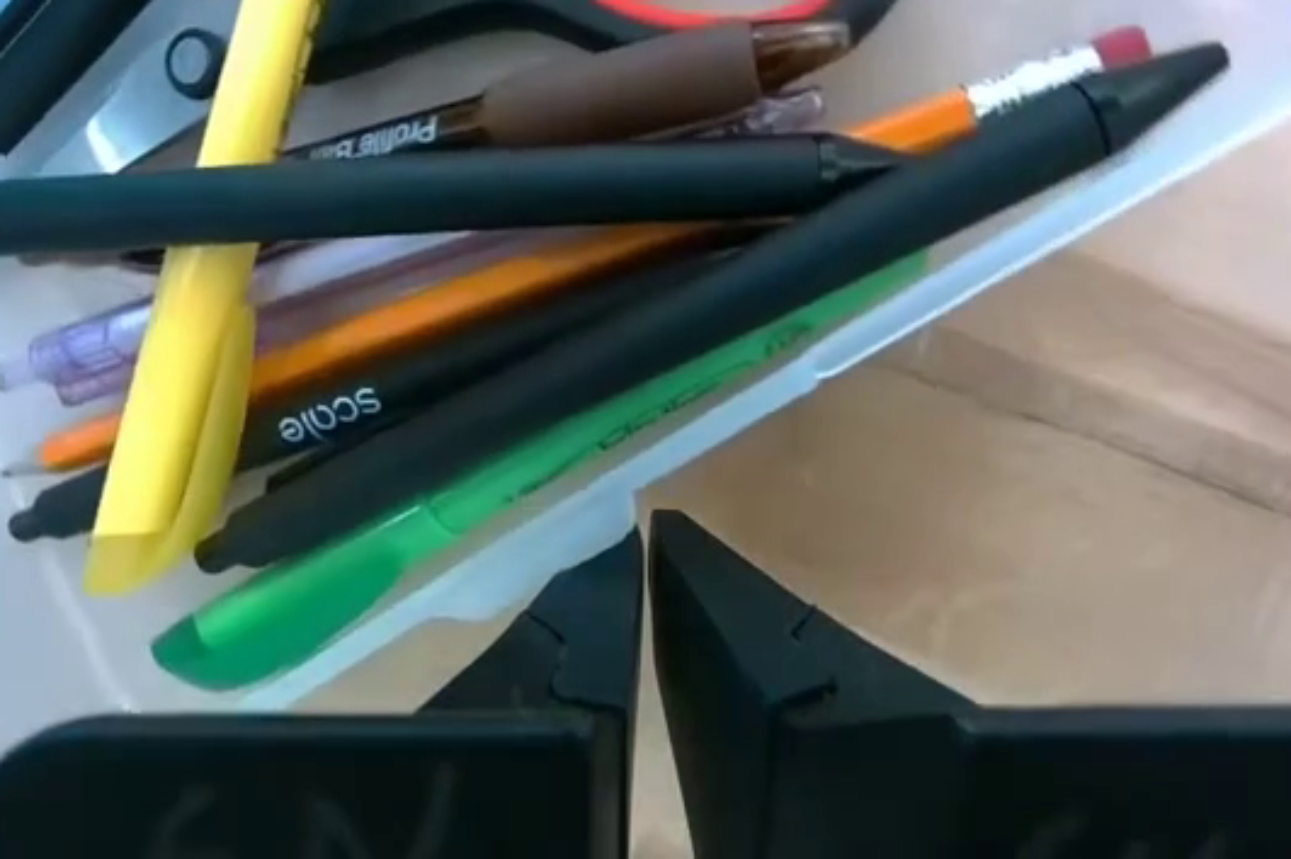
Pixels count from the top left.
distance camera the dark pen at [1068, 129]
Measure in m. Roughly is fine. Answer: About 0.09 m.
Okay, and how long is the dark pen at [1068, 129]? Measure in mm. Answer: Estimated 147 mm.
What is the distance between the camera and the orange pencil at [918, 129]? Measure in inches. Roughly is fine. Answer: 4 in.
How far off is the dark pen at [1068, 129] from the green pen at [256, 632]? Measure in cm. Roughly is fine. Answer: I get 13 cm.
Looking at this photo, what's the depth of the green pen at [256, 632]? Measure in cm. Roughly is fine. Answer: I'd estimate 12 cm.
